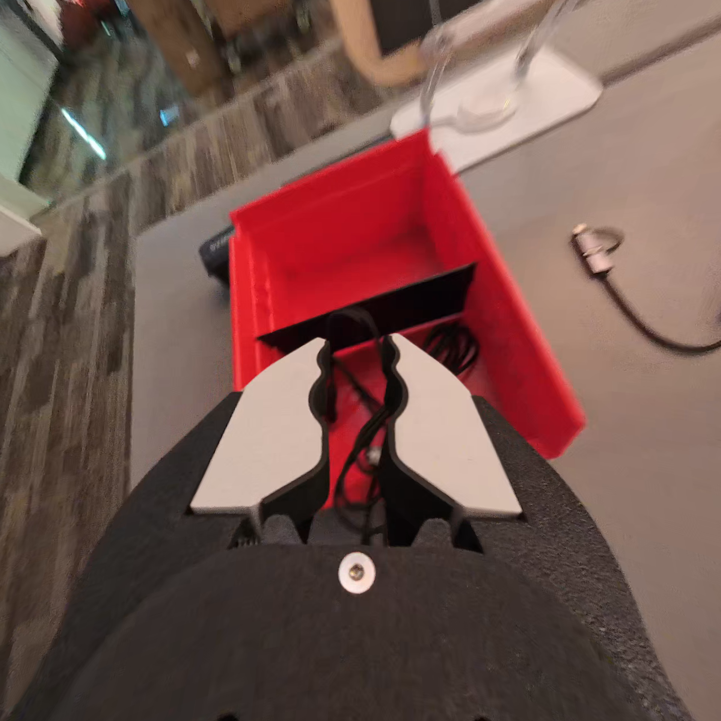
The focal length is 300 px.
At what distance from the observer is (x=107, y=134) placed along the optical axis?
8.697 ft

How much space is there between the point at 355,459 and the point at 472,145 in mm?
410

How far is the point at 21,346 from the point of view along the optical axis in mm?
1828

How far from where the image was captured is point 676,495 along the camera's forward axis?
0.217 m

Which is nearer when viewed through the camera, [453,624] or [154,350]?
[453,624]

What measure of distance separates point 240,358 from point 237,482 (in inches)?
7.59

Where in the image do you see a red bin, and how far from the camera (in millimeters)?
(519,323), 198 millimeters

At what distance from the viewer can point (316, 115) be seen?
1802 millimetres

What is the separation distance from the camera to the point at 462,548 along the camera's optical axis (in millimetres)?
64

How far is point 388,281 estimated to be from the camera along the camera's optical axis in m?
0.350

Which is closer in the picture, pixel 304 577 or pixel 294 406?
pixel 304 577

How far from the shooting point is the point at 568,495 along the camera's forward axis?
6.6 centimetres

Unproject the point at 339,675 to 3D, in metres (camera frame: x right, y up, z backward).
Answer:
(-0.003, -0.041, -0.039)

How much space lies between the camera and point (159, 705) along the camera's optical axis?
37mm

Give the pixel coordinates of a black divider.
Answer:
(390, 300)

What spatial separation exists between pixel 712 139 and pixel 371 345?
0.401m

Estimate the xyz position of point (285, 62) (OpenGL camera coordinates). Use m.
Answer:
(-0.538, 2.128, -2.160)

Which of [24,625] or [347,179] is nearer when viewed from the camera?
[347,179]

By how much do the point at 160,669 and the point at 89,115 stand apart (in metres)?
4.628
